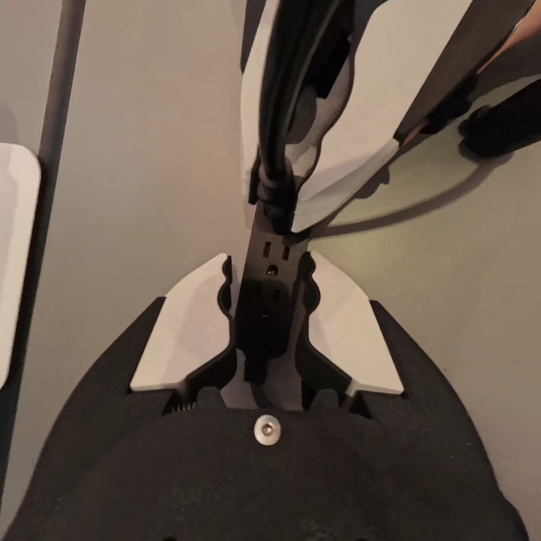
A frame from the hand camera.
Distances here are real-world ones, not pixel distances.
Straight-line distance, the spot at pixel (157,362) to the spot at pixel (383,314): 3.1 inches.
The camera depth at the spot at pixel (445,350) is 6.1 inches.
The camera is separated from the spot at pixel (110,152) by 7.6 inches.
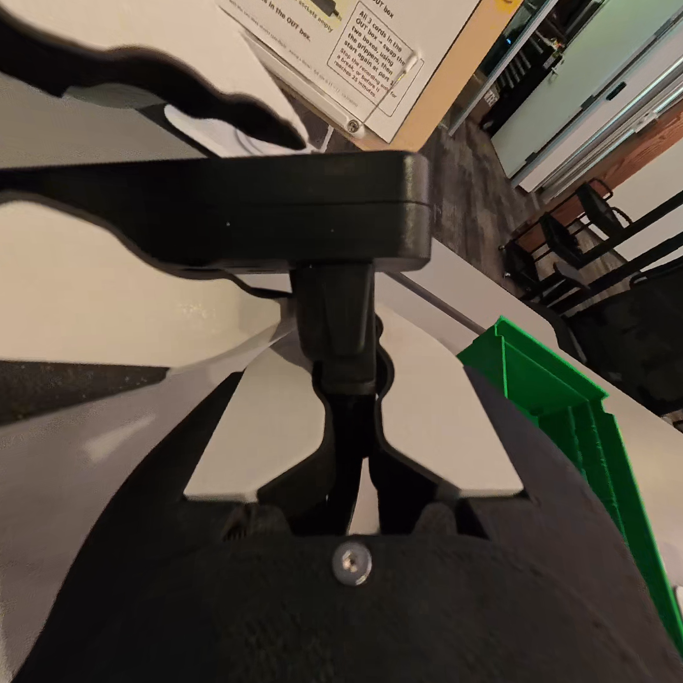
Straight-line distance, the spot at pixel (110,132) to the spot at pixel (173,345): 16.6 inches.
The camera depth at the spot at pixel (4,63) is 2.5 inches.
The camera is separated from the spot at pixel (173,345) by 3.0 inches.
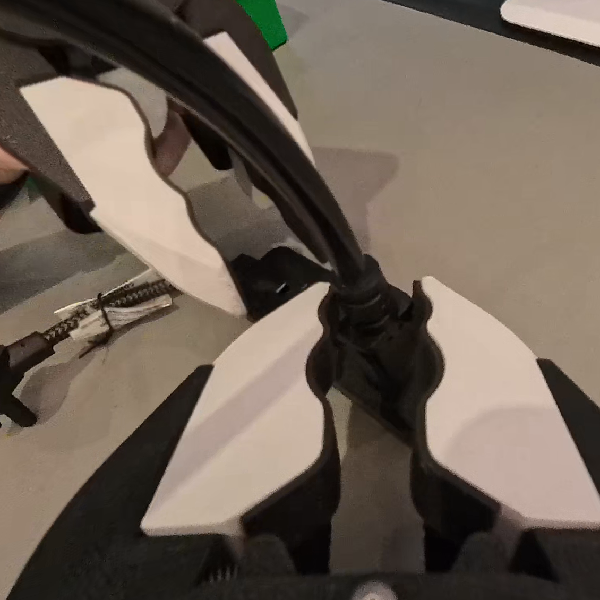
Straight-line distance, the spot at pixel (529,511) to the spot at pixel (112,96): 6.5 inches.
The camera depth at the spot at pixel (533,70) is 9.9 inches.
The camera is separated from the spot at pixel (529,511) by 2.3 inches.
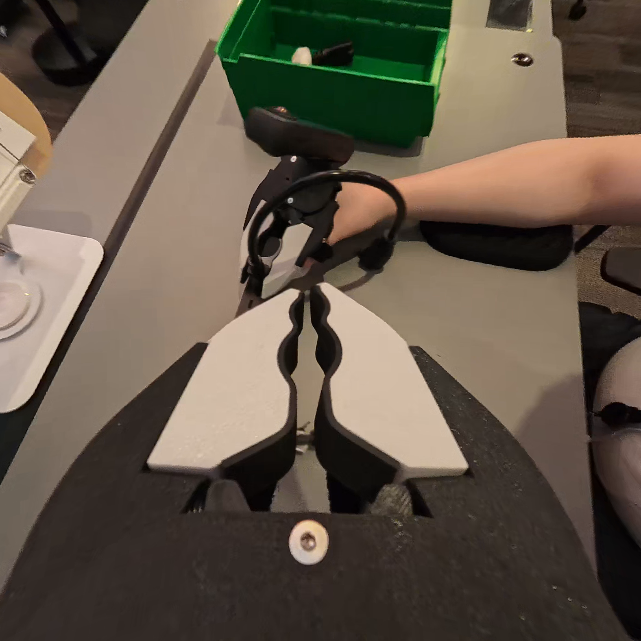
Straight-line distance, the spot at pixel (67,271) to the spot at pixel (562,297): 24.2 inches.
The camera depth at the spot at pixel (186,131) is 19.4 inches.
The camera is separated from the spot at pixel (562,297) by 15.9 inches.
